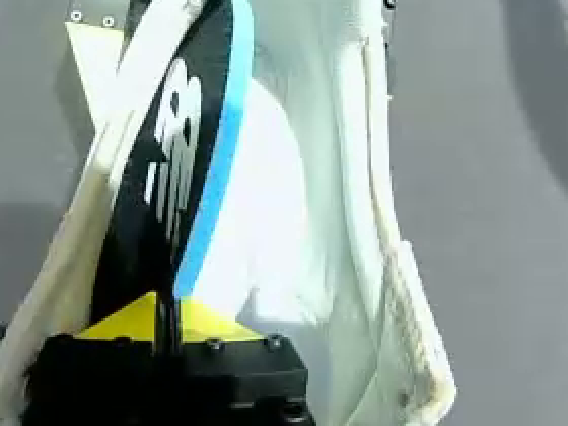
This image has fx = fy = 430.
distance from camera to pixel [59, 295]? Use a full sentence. The estimated depth of pixel [59, 295] from the camera is 89 mm.
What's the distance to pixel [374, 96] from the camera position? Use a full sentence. In camera coordinates, pixel [374, 96] has a depth of 112 mm.
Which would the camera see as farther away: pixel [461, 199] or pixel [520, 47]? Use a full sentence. Between pixel [461, 199] and pixel [520, 47], the one lying at greater depth is pixel [520, 47].
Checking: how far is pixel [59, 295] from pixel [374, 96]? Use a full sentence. Taking depth into account, pixel [59, 295] and pixel [374, 96] are 94 mm apart.
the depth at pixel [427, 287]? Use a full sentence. From the lens, pixel [427, 287] is about 226 mm away.
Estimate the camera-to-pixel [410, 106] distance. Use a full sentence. The depth of pixel [410, 106] is 233 mm.
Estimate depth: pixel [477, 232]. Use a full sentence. The distance from the camera to pixel [477, 232] is 244 mm.
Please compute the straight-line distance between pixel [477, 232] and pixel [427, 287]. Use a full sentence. The actual distance between pixel [477, 232] and pixel [427, 287] is close to 51 mm.
